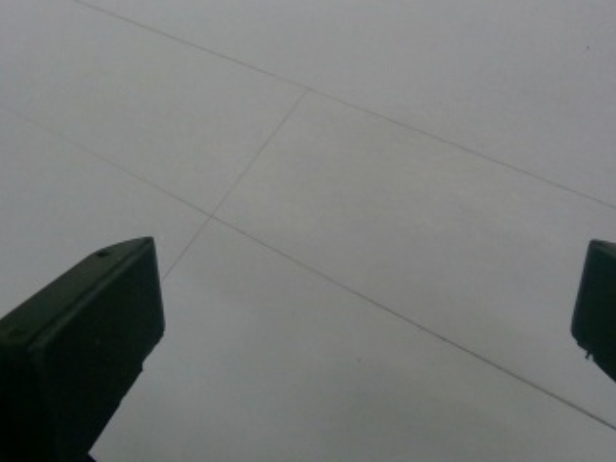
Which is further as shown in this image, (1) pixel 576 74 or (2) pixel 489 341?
(1) pixel 576 74

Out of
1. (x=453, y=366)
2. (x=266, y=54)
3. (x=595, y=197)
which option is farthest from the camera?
(x=266, y=54)

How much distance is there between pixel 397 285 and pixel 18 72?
0.271 metres

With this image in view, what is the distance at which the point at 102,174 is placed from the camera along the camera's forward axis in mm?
229

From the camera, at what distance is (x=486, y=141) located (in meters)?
0.208

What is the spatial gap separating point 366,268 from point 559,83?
0.486 ft

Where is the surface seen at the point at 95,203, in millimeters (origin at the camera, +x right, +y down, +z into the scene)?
(-110, -14, 221)

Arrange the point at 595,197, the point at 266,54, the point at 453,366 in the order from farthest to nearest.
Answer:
the point at 266,54 > the point at 595,197 > the point at 453,366

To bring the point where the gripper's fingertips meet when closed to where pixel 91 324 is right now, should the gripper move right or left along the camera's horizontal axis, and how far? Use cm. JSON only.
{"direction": "left", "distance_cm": 4.8}

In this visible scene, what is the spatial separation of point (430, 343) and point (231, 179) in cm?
12.5

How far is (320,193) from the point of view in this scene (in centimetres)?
20.8

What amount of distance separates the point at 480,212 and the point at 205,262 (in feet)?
0.432

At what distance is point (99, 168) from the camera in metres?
0.231

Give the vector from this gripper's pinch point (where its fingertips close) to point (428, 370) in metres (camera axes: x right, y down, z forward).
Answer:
(0.035, 0.048, 0.055)

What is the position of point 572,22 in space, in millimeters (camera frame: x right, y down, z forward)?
(155, -122, 236)

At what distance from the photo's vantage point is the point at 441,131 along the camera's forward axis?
8.44 inches

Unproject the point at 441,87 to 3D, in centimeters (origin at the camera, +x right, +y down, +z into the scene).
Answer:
(7.4, -7.9, 22.7)

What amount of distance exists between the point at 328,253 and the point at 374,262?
0.022 m

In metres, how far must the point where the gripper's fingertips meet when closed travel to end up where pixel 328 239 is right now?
0.085

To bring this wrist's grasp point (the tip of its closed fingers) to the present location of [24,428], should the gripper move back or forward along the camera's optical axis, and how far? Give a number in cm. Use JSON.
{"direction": "back", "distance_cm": 5.3}

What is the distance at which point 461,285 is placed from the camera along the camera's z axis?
0.588 ft

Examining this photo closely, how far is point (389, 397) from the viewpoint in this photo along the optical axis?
164 millimetres

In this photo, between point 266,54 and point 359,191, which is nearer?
point 359,191

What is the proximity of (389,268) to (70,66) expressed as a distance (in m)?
0.238

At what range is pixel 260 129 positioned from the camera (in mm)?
229

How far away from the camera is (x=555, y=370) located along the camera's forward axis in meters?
0.160
